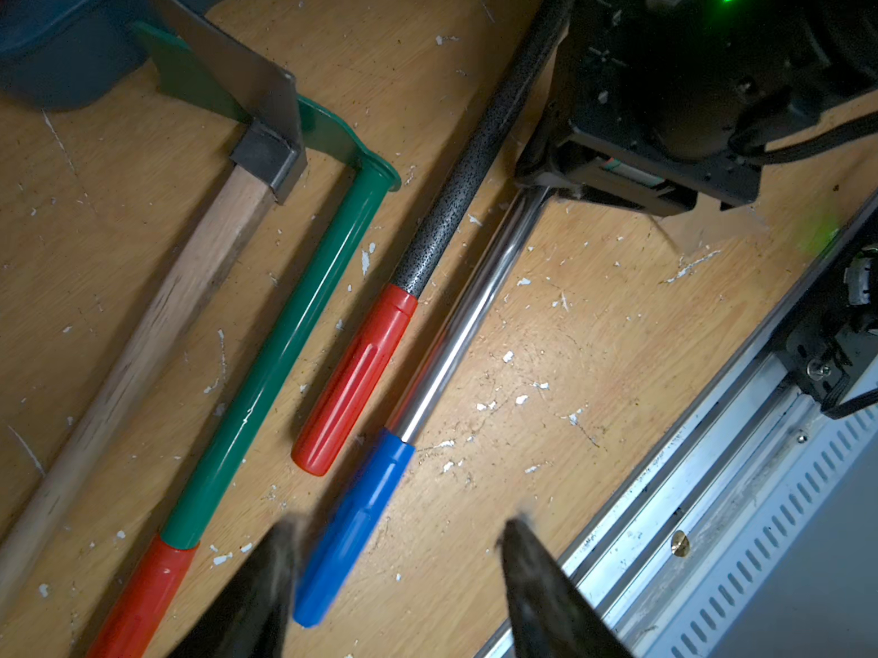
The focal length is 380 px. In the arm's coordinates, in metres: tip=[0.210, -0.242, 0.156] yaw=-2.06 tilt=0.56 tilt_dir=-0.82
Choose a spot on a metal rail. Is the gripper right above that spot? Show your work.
Metal rail: pixel (715, 510)
Where the gripper would land: (343, 428)
Error right in the picture ≈ 0.278 m
Error up in the picture ≈ -0.071 m
Picture right, in the arm's axes = (cos(yaw), sin(yaw)) = (cos(-2.06), sin(-2.06)) = (-0.470, -0.883)
Picture up, in the arm's axes = (-sin(yaw), cos(yaw)) = (0.883, -0.470)
Move = error right × picture right + error up × picture up = 0.278 × (-0.470, -0.883) + (-0.071) × (0.883, -0.470) = (-0.193, -0.212) m
Target = tip + move = (0.210, -0.242) + (-0.193, -0.212) = (0.017, -0.454) m
Distance to move = √((-0.193)² + (-0.212)²) = 0.287 m
Lined up (within 0.02 m)? 0.287 ≥ 0.02, so no
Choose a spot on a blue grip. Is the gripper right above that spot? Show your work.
Blue grip: pixel (357, 510)
Where the gripper would land: (343, 428)
Error right in the picture ≈ 0.009 m
Error up in the picture ≈ -0.045 m
Picture right, in the arm's axes = (cos(yaw), sin(yaw)) = (cos(-2.06), sin(-2.06)) = (-0.470, -0.883)
Picture up, in the arm's axes = (-sin(yaw), cos(yaw)) = (0.883, -0.470)
Move = error right × picture right + error up × picture up = 0.009 × (-0.470, -0.883) + (-0.045) × (0.883, -0.470) = (-0.044, 0.013) m
Target = tip + move = (0.210, -0.242) + (-0.044, 0.013) = (0.166, -0.229) m
Distance to move = √((-0.044)² + 0.013²) = 0.046 m
Lined up (within 0.02 m)? 0.046 ≥ 0.02, so no
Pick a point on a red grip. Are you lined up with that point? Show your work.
Red grip: pixel (355, 382)
Where the gripper would land: (343, 428)
Error right in the picture ≈ 0.007 m
Error up in the picture ≈ 0.024 m
Picture right, in the arm's axes = (cos(yaw), sin(yaw)) = (cos(-2.06), sin(-2.06)) = (-0.470, -0.883)
Picture up, in the arm's axes = (-sin(yaw), cos(yaw)) = (0.883, -0.470)
Move = error right × picture right + error up × picture up = 0.007 × (-0.470, -0.883) + 0.024 × (0.883, -0.470) = (0.018, -0.017) m
Target = tip + move = (0.210, -0.242) + (0.018, -0.017) = (0.228, -0.259) m
Distance to move = √(0.018² + (-0.017)²) = 0.025 m
Lined up (within 0.02 m)? 0.025 ≥ 0.02, so no
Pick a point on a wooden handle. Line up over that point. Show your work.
Wooden handle: pixel (163, 309)
Where the gripper would land: (343, 428)
Error right in the picture ≈ -0.096 m
Error up in the picture ≈ 0.062 m
Picture right, in the arm's axes = (cos(yaw), sin(yaw)) = (cos(-2.06), sin(-2.06)) = (-0.470, -0.883)
Picture up, in the arm's axes = (-sin(yaw), cos(yaw)) = (0.883, -0.470)
Move = error right × picture right + error up × picture up = -0.096 × (-0.470, -0.883) + 0.062 × (0.883, -0.470) = (0.100, 0.056) m
Target = tip + move = (0.210, -0.242) + (0.100, 0.056) = (0.310, -0.186) m
Distance to move = √(0.100² + 0.056²) = 0.115 m
Lined up before moving (within 0.02 m)? 0.115 ≥ 0.02, so no
